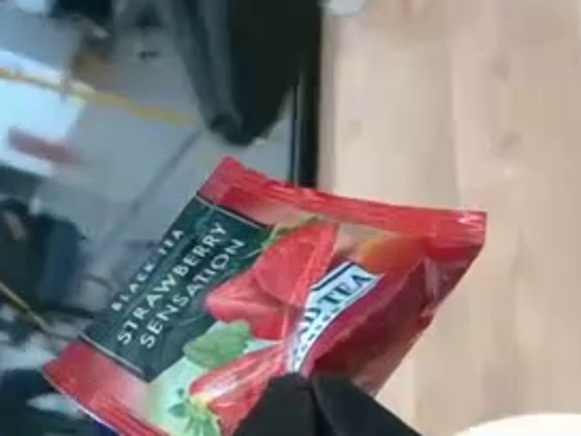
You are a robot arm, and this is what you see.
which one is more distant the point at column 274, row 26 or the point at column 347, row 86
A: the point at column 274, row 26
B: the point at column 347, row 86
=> B
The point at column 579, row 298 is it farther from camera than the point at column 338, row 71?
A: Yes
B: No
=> B
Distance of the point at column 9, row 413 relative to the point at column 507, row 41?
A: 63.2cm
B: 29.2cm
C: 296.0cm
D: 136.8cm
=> C
